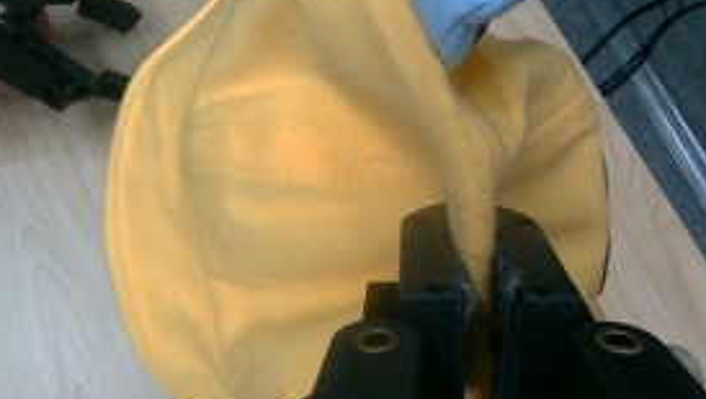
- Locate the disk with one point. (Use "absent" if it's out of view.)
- absent
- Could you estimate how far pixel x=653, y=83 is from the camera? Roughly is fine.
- 129 cm
